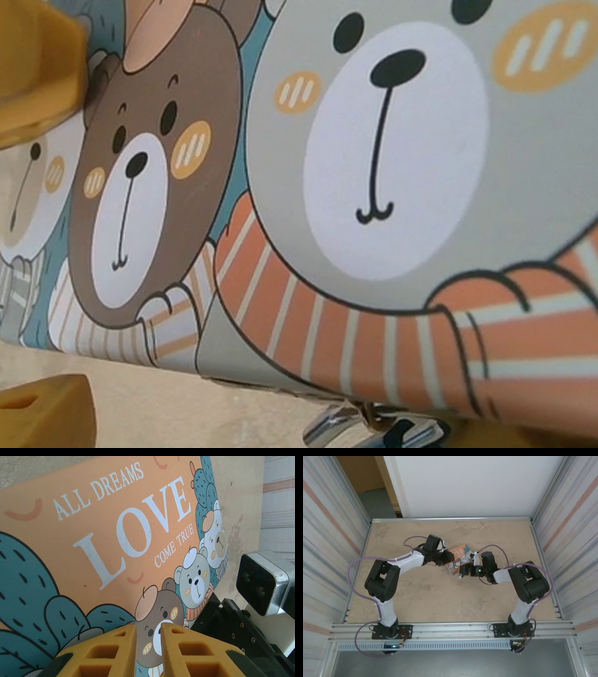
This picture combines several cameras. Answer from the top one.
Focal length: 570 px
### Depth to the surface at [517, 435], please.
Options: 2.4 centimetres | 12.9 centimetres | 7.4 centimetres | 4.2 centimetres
7.4 centimetres

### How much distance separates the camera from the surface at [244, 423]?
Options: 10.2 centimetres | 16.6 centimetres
16.6 centimetres

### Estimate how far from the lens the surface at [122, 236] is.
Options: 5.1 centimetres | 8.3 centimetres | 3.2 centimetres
8.3 centimetres

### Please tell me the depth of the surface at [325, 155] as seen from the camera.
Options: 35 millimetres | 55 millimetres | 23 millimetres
55 millimetres

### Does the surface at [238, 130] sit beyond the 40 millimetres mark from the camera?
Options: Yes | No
Yes

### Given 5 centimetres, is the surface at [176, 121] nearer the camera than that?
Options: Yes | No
No

